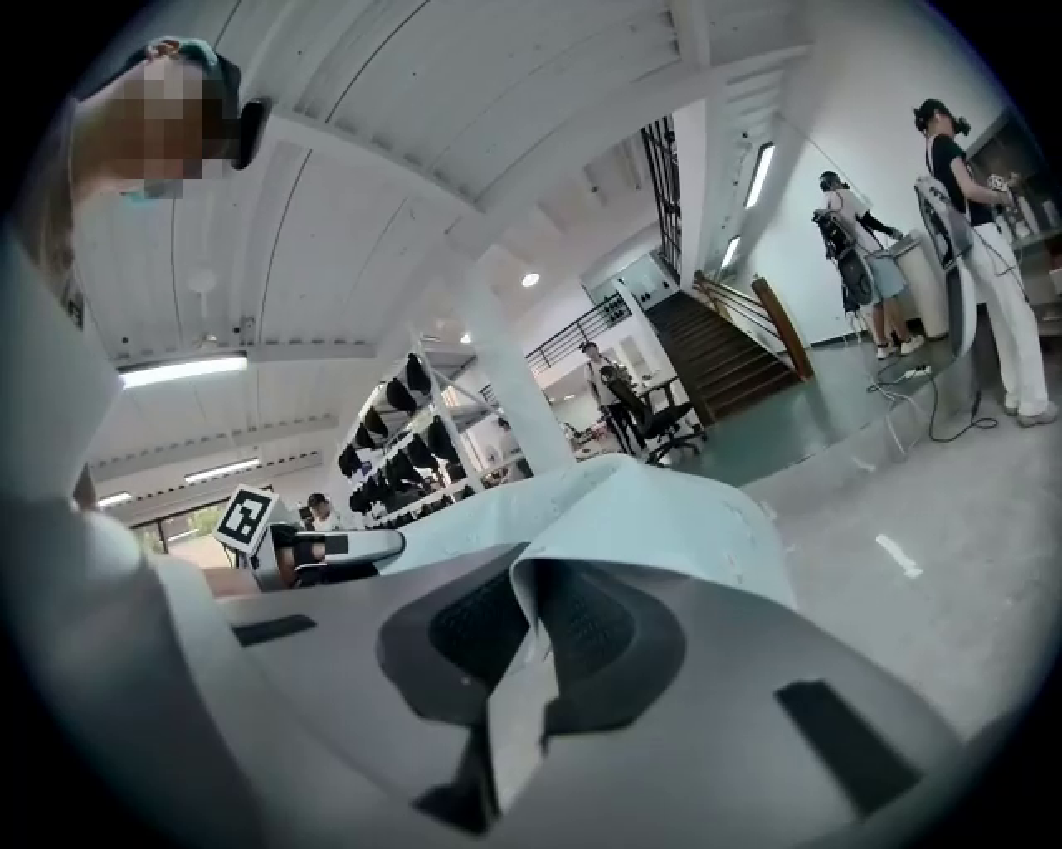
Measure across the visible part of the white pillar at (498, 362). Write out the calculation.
Actual size ≈ 29.5 cm
Edges: (484, 369), (521, 351)
Size in the image = √((521 - 484)² + (369 - 351)²) = 41 px
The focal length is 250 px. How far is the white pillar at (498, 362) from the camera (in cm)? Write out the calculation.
Depth = focal length · actual size / size in the image = 250 · 29.5 / 41 = 179.9 cm
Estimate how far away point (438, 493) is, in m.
1.507
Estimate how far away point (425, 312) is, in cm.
227.0
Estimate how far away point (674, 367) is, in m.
2.789
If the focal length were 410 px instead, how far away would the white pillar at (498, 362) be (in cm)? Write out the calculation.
Depth = focal length · actual size / size in the image = 410 · 29.5 / 41 = 295.0 cm
